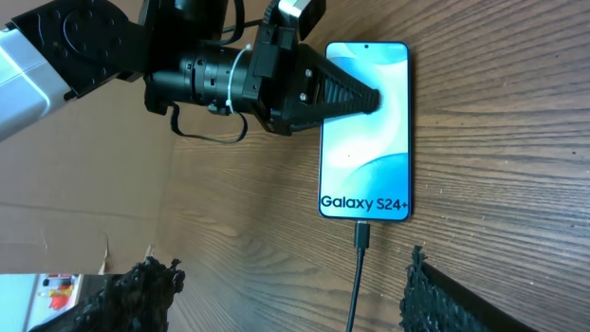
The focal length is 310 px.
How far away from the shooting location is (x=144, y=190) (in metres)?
0.82

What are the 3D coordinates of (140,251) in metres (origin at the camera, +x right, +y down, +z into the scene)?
(-0.412, 0.229, 0.816)

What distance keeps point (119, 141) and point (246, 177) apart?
1.573 feet

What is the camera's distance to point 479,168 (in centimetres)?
22.2

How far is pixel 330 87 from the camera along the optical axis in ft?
0.85

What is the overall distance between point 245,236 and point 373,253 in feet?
0.77

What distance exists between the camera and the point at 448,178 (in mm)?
238

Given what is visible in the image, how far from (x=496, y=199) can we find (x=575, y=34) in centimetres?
11.3

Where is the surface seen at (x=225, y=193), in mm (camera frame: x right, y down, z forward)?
(-124, 48, 546)

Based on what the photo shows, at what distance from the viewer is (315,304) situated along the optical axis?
0.32 m

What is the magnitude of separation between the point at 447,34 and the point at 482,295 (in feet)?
0.68

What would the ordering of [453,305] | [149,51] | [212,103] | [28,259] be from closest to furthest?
[453,305] < [149,51] < [212,103] < [28,259]

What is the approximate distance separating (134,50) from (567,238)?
319 millimetres

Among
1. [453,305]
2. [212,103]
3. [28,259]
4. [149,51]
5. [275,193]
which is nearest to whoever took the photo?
[453,305]

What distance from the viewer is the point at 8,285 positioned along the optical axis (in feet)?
9.32

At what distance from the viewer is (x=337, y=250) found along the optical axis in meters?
0.32

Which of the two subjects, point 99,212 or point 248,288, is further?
point 99,212

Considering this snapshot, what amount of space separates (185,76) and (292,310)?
27.3 cm

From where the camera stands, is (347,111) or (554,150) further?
(347,111)

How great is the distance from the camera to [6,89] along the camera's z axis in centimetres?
20.1

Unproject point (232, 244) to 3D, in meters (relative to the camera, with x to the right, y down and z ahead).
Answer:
(-0.099, 0.124, 0.488)

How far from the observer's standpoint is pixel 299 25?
270mm
